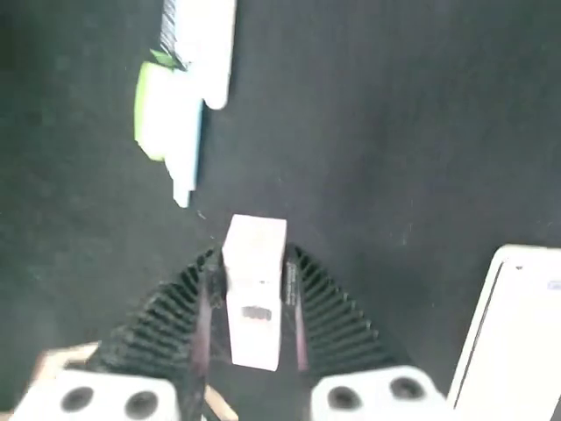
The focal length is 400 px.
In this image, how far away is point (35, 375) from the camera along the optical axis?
244 mm

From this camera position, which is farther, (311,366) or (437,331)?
(437,331)

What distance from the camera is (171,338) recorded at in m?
0.089

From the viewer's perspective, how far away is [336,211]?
8.85 inches

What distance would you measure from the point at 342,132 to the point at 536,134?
0.350ft

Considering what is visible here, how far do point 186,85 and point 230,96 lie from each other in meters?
0.024

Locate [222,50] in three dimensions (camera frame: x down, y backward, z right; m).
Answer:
(-0.072, -0.186, -0.025)

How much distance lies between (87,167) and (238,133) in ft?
0.267

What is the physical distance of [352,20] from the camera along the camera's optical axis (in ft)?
0.638

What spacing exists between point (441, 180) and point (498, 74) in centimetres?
6.1

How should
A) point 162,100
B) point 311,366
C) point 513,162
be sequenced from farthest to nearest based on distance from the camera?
point 513,162 > point 162,100 > point 311,366

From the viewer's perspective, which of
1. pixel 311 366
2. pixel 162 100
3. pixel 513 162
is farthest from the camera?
pixel 513 162

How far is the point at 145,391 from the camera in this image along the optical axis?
7.4 cm

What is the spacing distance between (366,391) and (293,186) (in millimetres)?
151

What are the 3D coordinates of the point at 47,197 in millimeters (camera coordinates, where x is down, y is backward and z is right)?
(-4, -212, -121)

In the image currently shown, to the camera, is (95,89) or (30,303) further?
(30,303)

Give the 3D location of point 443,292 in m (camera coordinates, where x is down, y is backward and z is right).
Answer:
(0.053, -0.244, 0.103)

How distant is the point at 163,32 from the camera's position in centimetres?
19.1

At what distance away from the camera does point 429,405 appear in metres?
0.073

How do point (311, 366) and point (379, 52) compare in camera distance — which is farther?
point (379, 52)

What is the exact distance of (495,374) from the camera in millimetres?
261

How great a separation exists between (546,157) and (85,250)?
262mm

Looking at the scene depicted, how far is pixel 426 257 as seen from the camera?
0.775ft
